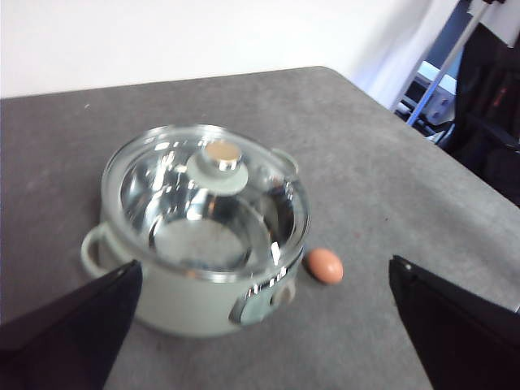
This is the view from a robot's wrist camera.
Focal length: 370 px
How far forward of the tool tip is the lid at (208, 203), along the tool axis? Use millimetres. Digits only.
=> 380
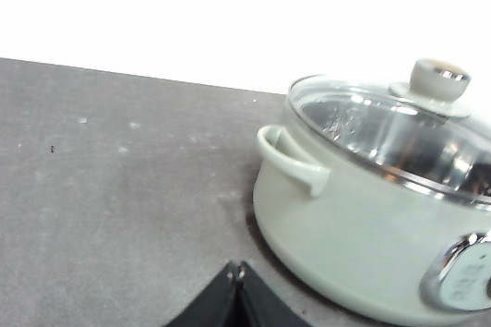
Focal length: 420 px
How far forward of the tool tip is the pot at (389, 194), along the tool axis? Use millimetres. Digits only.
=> 150
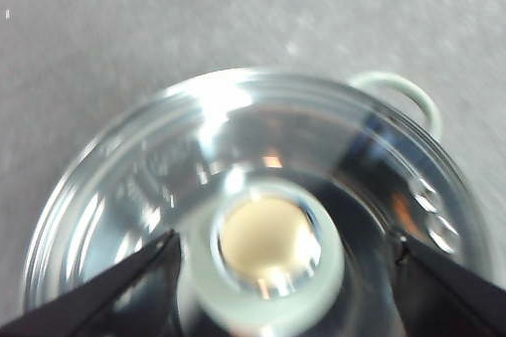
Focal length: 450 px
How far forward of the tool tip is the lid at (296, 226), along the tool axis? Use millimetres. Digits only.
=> 49
